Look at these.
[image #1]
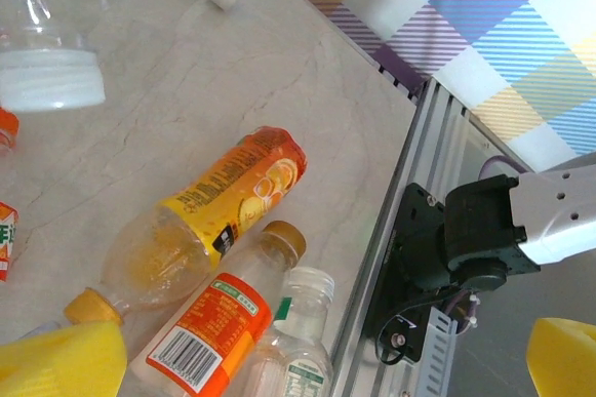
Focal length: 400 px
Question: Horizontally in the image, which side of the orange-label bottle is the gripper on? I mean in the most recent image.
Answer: Right.

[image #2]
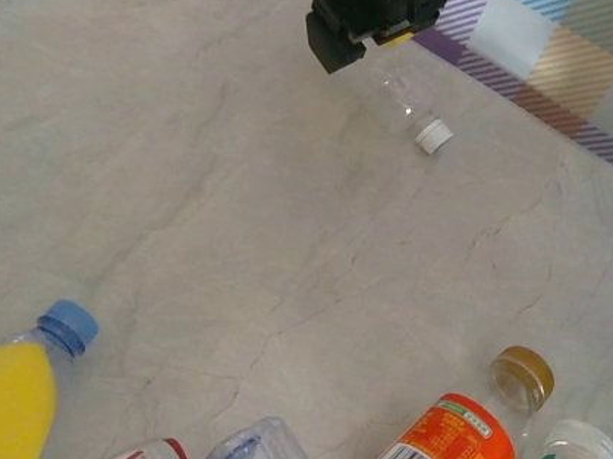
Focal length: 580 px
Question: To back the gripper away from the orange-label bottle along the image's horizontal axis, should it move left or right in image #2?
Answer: Left.

